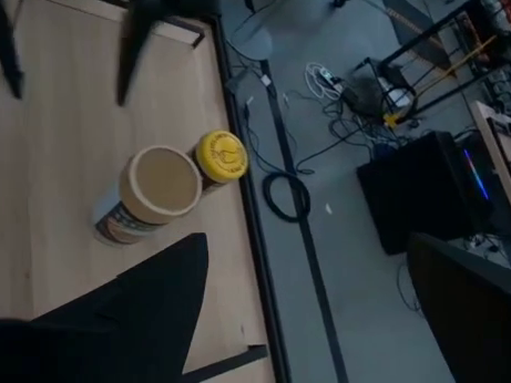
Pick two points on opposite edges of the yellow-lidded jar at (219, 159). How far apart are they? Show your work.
Real span ≈ 4.7 cm
Edges: (208, 134), (229, 182)
Span in the image = √((229 - 208)² + (182 - 134)²) = 52 px
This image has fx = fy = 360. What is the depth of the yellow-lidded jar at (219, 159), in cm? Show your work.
Distance = focal length × real span / span in the image = 360 × 4.7 / 52 = 32.5 cm
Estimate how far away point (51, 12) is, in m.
0.384
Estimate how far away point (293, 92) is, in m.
2.199
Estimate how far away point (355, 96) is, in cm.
256.5
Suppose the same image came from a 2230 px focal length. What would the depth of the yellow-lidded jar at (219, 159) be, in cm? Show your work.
Distance = focal length × real span / span in the image = 2230 × 4.7 / 52 = 201.6 cm
